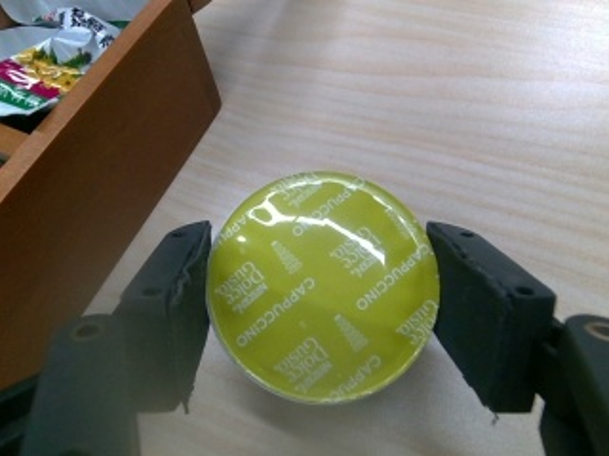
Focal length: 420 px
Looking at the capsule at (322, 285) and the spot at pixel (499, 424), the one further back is the spot at pixel (499, 424).
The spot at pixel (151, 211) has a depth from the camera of fifteen centimetres.
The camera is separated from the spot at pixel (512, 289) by seven centimetres.
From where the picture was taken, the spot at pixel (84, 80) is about eleven centimetres away.
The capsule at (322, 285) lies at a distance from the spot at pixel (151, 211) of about nine centimetres.
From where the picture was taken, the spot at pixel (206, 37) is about nineteen centimetres away.
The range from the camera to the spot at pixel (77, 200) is eleven centimetres.
